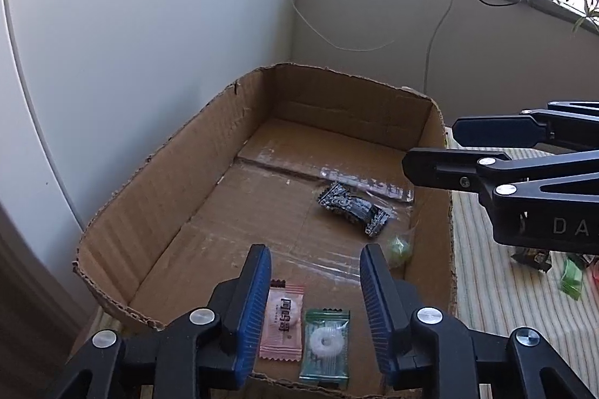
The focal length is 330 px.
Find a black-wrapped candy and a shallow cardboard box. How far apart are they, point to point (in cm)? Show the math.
Black-wrapped candy: pixel (355, 212), depth ≈ 23.6 cm
Shallow cardboard box: pixel (160, 188), depth ≈ 18.9 cm
Gap across the image ≈ 12.5 cm
Depth gap = 23.6 - 18.9 = 4.7 cm
Distance = sqrt(gap across the image^2 + depth gap^2) = sqrt(12.5^2 + 4.7^2) = 13.4 cm
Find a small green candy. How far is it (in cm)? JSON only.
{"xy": [401, 247], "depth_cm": 20.8}
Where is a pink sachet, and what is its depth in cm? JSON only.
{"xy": [283, 320], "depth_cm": 16.8}
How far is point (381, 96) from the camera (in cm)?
30.2
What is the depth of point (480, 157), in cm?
12.9
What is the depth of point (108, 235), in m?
0.147
